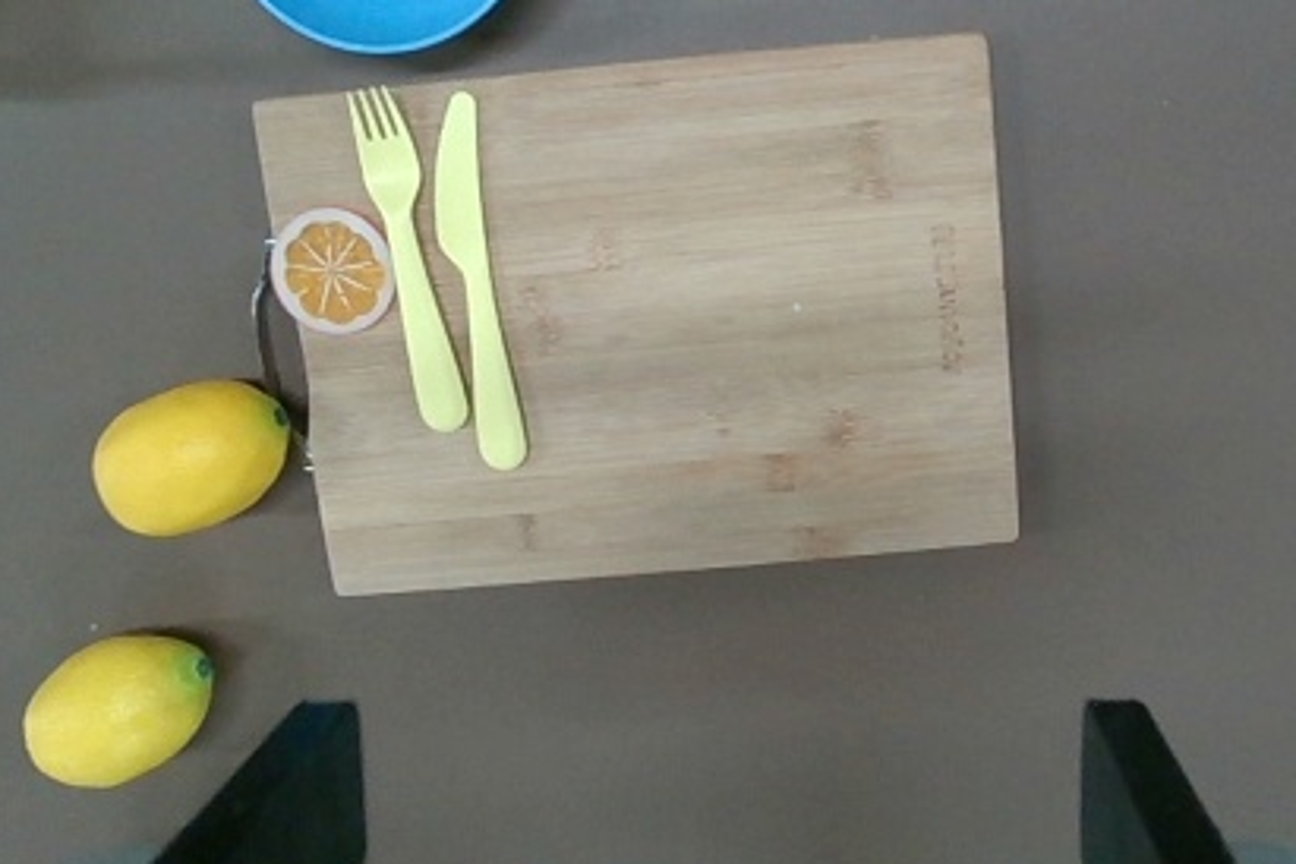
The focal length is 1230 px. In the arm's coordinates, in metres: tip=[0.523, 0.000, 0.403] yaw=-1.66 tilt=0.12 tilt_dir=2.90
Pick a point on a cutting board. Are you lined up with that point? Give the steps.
Cutting board: pixel (745, 244)
Where the gripper would land: (793, 225)
Gap right in the image ≈ -0.021 m
Gap up in the image ≈ -0.008 m
Image right, in the arm's axes = (cos(yaw), sin(yaw)) = (cos(-1.66), sin(-1.66)) = (-0.089, -0.996)
Image up, in the arm's axes = (-sin(yaw), cos(yaw)) = (0.996, -0.089)
Move = gap right * image right + gap up * image up = -0.021 * (-0.089, -0.996) + (-0.008) * (0.996, -0.089) = (-0.006, 0.022) m
Target = tip + move = (0.523, 0.000) + (-0.006, 0.022) = (0.517, 0.022) m
Length of the move = sqrt((-0.006)^2 + 0.022^2) = 0.023 m
Lined up (within 0.02 m)? 0.023 >= 0.02, so no
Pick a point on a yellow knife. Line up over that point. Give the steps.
Yellow knife: pixel (458, 171)
Where the gripper would land: (793, 225)
Gap right in the image ≈ -0.150 m
Gap up in the image ≈ 0.028 m
Image right, in the arm's axes = (cos(yaw), sin(yaw)) = (cos(-1.66), sin(-1.66)) = (-0.089, -0.996)
Image up, in the arm's axes = (-sin(yaw), cos(yaw)) = (0.996, -0.089)
Move = gap right * image right + gap up * image up = -0.150 * (-0.089, -0.996) + 0.028 * (0.996, -0.089) = (0.041, 0.147) m
Target = tip + move = (0.523, 0.000) + (0.041, 0.147) = (0.564, 0.147) m
Length of the move = sqrt(0.041^2 + 0.147^2) = 0.153 m
Lined up before moving (within 0.02 m)? 0.153 >= 0.02, so no
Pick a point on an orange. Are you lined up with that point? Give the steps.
Orange: pixel (332, 260)
Where the gripper would land: (793, 225)
Gap right in the image ≈ -0.210 m
Gap up in the image ≈ -0.012 m
Image right, in the arm's axes = (cos(yaw), sin(yaw)) = (cos(-1.66), sin(-1.66)) = (-0.089, -0.996)
Image up, in the arm's axes = (-sin(yaw), cos(yaw)) = (0.996, -0.089)
Move = gap right * image right + gap up * image up = -0.210 * (-0.089, -0.996) + (-0.012) * (0.996, -0.089) = (0.007, 0.210) m
Target = tip + move = (0.523, 0.000) + (0.007, 0.210) = (0.530, 0.210) m
Length of the move = sqrt(0.007^2 + 0.210^2) = 0.210 m
Lined up (within 0.02 m)? 0.210 >= 0.02, so no
